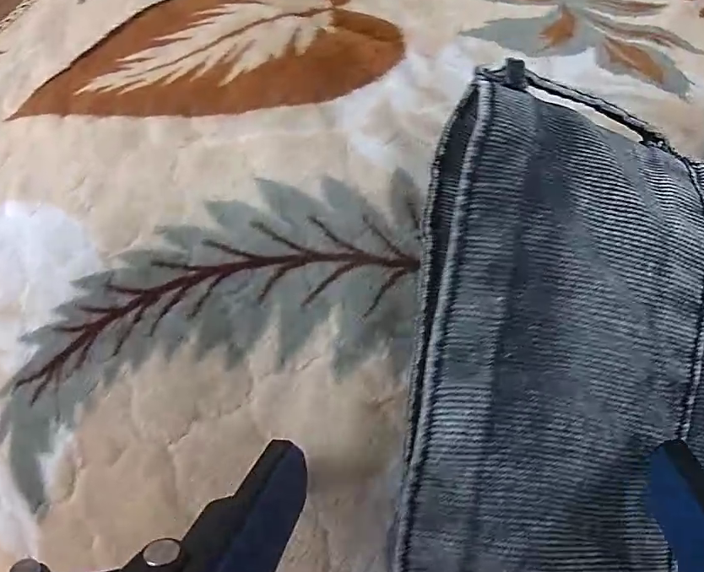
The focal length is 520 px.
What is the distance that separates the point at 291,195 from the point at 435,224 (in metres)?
0.065

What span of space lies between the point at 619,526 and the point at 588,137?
0.095 m

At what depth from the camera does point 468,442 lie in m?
0.099

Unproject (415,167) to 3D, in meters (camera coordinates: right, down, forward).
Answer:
(0.021, -0.041, 0.173)

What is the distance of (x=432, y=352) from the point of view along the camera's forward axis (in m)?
0.105

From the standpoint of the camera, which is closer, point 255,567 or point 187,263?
point 255,567

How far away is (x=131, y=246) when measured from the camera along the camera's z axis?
15.4 centimetres

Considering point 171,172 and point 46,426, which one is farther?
point 171,172

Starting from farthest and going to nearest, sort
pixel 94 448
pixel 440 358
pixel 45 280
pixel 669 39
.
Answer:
pixel 669 39, pixel 45 280, pixel 94 448, pixel 440 358

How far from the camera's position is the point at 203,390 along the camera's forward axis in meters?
0.136

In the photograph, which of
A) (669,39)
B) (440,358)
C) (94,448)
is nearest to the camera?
(440,358)

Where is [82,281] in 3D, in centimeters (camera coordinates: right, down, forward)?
(-8.7, -0.2, 14.9)

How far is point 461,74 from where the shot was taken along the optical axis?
0.200 m

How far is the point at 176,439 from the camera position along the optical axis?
130 millimetres

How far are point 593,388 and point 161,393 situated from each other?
111mm

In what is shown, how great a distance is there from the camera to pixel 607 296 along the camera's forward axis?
10.5 centimetres

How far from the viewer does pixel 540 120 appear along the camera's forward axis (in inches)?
4.62

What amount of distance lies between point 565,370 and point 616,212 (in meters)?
0.041

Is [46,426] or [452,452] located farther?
[46,426]

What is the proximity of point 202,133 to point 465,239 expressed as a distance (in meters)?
0.113

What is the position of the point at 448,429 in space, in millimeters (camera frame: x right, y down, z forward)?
(19, 29, 100)

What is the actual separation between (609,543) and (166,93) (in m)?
0.207

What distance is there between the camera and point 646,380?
10.0 cm
